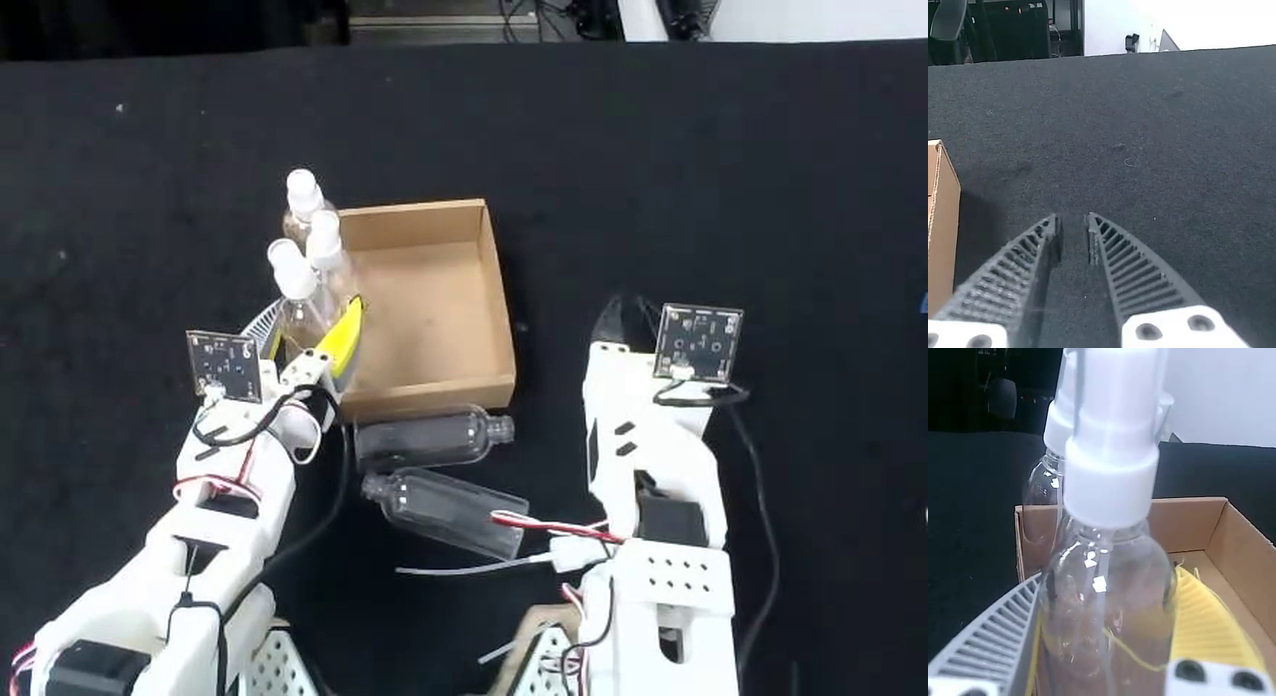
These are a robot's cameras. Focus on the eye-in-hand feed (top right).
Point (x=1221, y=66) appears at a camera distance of 0.373 meters.
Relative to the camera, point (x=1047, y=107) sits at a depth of 0.322 meters.
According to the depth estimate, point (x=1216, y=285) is 0.207 meters from the camera.
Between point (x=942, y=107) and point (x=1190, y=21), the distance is 0.956 meters.
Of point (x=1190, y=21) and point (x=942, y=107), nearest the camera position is point (x=942, y=107).
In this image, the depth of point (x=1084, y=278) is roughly 0.207 meters.
